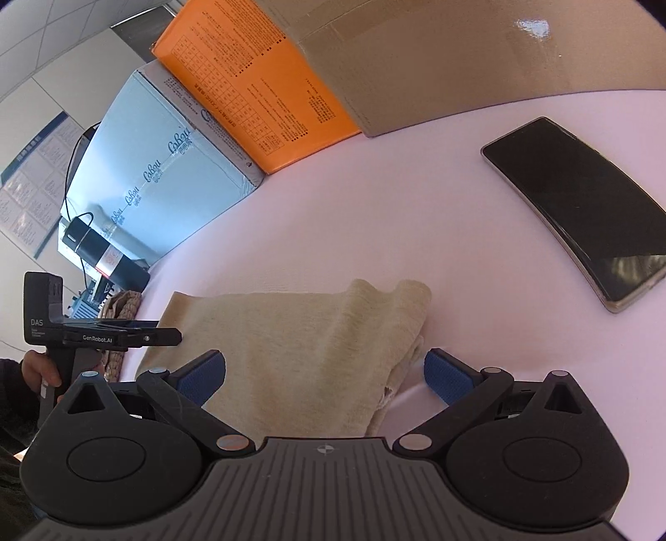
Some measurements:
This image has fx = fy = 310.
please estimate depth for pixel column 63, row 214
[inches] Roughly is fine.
21 inches

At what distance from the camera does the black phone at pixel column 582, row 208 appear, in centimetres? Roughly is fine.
13 centimetres

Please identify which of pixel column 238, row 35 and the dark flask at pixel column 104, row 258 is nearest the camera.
pixel column 238, row 35

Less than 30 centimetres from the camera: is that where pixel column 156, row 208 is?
no

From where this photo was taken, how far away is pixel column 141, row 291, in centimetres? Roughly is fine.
58 centimetres

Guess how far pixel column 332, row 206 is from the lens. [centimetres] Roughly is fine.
30 centimetres

